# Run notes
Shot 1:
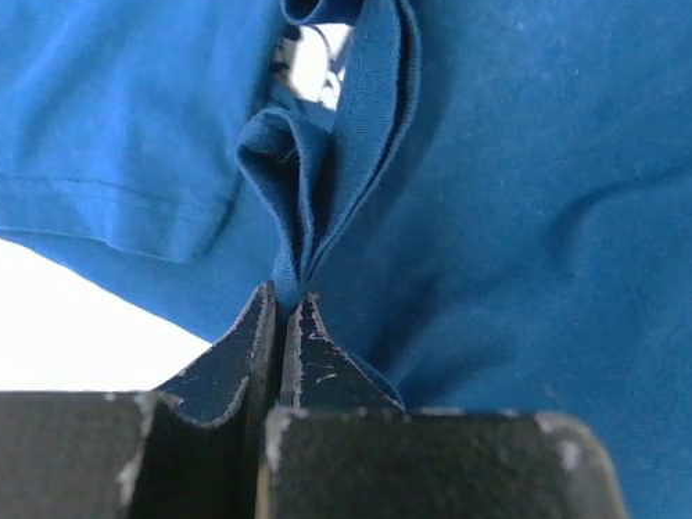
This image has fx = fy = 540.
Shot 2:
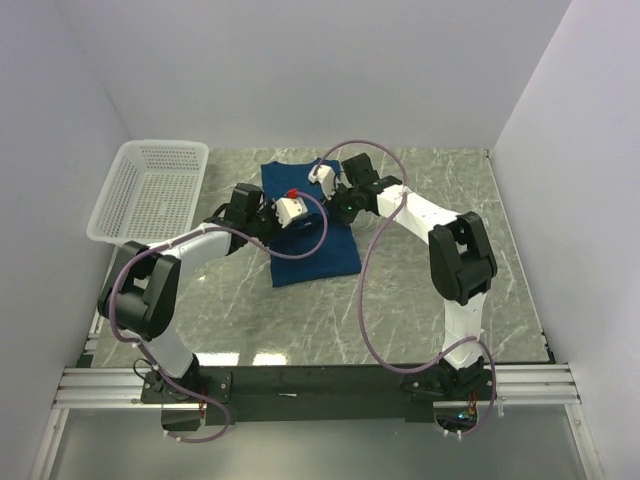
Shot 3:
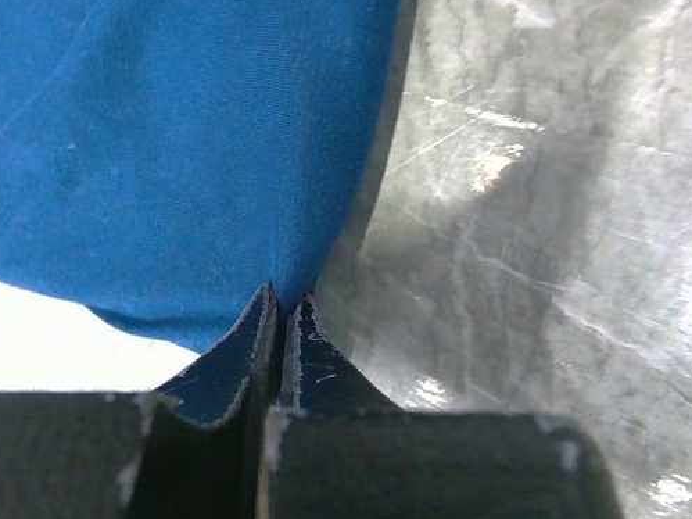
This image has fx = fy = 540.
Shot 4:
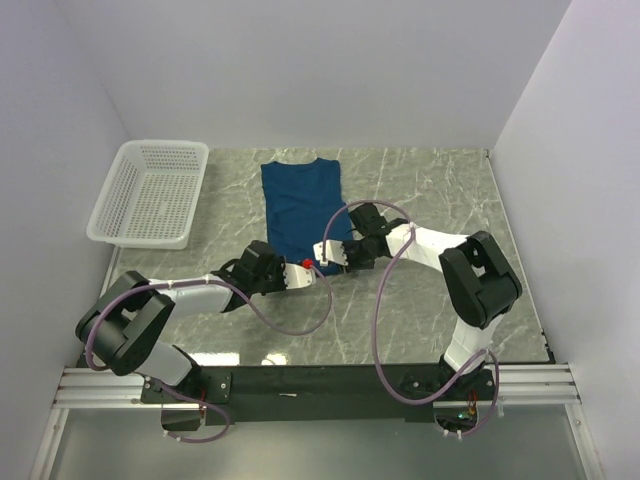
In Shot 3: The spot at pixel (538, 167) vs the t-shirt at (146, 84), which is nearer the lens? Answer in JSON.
{"result": "spot at pixel (538, 167)"}
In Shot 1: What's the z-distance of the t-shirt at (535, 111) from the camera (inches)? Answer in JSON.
{"result_in": 6.7}
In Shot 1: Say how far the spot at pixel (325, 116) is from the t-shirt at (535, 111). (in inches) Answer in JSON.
{"result_in": 3.0}
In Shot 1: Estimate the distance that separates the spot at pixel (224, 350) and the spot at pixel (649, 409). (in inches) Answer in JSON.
{"result_in": 5.5}
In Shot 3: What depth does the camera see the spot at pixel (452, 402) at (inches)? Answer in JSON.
{"result_in": 5.8}
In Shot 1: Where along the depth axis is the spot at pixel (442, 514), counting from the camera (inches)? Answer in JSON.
{"result_in": 1.2}
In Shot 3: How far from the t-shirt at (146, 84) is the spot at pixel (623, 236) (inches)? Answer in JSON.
{"result_in": 5.4}
